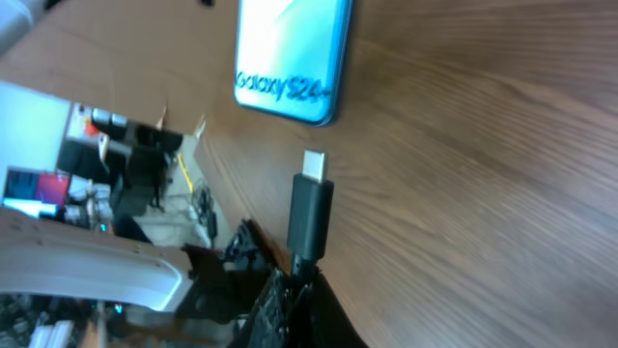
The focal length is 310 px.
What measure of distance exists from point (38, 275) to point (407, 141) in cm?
39.1

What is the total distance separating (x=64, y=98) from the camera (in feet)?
2.290

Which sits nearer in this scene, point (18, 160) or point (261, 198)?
point (261, 198)

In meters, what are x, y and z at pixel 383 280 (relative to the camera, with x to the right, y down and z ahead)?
(0.089, 0.124, 0.357)

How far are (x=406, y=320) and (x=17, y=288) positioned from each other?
363 mm

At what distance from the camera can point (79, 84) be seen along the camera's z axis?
27.51 inches

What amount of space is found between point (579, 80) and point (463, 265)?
186 millimetres

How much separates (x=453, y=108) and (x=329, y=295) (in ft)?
1.040

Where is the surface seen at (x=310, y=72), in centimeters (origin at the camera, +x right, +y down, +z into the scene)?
(0.2, -4.1, 12.8)

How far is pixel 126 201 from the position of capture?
3.287m

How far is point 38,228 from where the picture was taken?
0.278m

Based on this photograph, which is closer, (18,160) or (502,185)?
(502,185)

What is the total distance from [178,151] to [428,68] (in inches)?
129.41

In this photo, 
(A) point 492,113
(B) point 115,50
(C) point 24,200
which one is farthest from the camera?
(C) point 24,200

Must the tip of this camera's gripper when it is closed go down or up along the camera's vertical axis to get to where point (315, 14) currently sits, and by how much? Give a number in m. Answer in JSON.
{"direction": "up", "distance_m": 0.097}

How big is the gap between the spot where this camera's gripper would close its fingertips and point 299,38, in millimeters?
98

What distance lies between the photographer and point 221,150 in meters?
0.757

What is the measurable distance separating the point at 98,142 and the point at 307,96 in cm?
374.9

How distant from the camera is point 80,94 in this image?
70.7cm

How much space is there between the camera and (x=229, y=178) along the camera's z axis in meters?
0.696

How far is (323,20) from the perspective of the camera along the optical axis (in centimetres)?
12.0

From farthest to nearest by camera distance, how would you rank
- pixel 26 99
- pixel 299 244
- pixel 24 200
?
pixel 26 99, pixel 24 200, pixel 299 244

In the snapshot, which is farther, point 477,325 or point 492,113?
point 492,113

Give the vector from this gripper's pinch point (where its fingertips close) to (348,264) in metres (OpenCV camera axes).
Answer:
(0.054, 0.083, 0.305)

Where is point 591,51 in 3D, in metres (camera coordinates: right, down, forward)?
(0.234, -0.099, 0.255)

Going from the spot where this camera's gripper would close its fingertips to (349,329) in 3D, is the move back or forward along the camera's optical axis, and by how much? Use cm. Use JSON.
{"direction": "back", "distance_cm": 3.5}

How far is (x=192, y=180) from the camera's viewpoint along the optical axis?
282.8 centimetres
